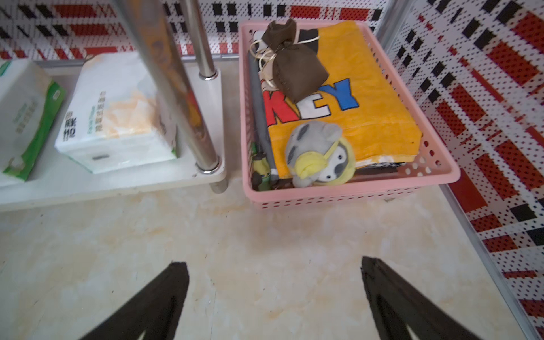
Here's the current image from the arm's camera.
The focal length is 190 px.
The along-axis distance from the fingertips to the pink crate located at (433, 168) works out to 0.167 m.
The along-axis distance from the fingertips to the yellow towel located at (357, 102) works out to 0.227 m.
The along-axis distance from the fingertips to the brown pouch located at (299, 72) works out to 0.238 m.
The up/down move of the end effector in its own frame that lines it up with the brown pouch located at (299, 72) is 0.079 m up.
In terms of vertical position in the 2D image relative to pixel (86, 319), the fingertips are further up.
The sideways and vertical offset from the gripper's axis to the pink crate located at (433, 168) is 0.213 m right and 0.027 m down.
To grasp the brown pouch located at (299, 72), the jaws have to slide right.
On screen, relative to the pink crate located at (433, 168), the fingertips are lower.
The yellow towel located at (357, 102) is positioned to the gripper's right.
